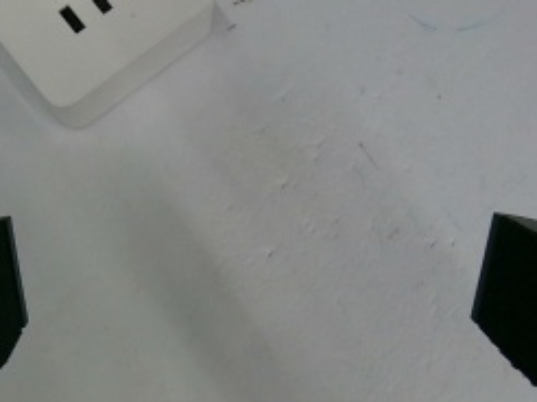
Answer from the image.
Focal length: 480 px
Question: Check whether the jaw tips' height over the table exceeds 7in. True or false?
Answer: False

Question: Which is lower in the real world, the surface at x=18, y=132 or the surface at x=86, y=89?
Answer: It's the surface at x=18, y=132.

